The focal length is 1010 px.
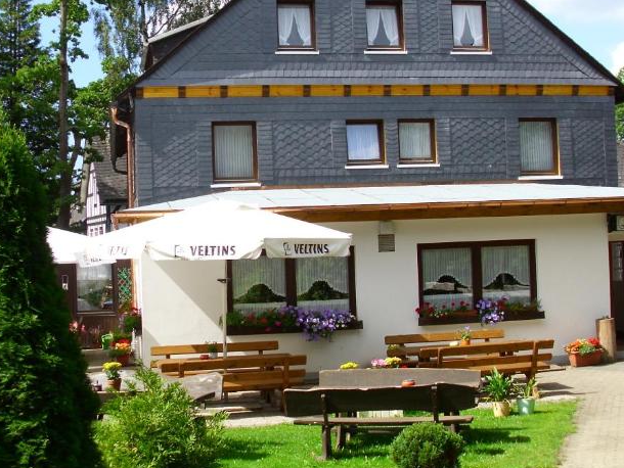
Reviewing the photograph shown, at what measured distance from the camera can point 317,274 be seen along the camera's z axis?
715 inches

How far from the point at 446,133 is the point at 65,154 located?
591 inches

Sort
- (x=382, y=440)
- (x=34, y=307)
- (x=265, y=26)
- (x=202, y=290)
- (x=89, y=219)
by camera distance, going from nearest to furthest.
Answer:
(x=34, y=307) → (x=382, y=440) → (x=202, y=290) → (x=265, y=26) → (x=89, y=219)

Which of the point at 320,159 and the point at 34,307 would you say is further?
the point at 320,159

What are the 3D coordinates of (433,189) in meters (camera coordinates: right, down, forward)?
(2.61, -0.96, 21.71)

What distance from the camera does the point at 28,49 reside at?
4502 centimetres

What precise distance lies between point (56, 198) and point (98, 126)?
2943 mm

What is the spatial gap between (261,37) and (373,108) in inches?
117

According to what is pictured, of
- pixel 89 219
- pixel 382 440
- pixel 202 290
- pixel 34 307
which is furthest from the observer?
pixel 89 219

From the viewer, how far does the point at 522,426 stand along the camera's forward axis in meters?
12.1

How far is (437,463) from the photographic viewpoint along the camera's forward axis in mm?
7215

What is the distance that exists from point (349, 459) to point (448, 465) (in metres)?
3.55

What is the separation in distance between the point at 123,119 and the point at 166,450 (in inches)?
662

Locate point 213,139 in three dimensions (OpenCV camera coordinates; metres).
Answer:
(-2.12, -2.03, 21.60)

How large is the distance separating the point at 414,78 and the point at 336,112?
2.01 m

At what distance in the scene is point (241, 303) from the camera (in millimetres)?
17907

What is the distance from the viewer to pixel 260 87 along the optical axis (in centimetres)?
2177

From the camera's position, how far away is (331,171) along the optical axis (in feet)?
72.7

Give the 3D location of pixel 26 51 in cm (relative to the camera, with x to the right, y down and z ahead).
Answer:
(-1279, -817, 4490)

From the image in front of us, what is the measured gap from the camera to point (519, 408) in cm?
1314

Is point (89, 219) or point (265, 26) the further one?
point (89, 219)

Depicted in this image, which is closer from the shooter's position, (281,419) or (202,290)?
(281,419)

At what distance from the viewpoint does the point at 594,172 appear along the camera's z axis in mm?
23932
